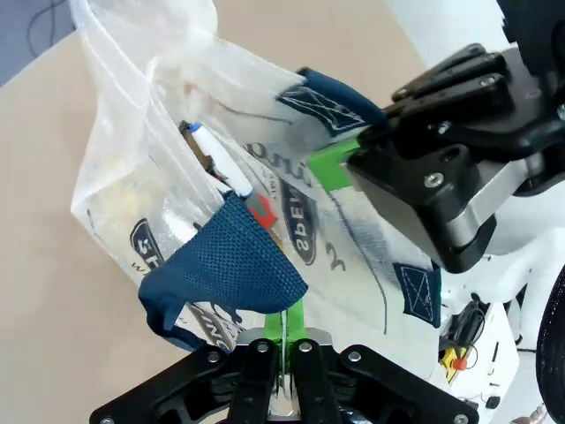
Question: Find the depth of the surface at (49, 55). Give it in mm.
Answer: The photo places the surface at (49, 55) at a depth of 271 mm.

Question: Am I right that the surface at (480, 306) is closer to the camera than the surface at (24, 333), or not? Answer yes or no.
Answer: no

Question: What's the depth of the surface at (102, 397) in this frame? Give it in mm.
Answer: From where the picture was taken, the surface at (102, 397) is about 311 mm away.

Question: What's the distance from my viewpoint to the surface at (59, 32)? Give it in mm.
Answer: By my estimate, the surface at (59, 32) is 889 mm from the camera.

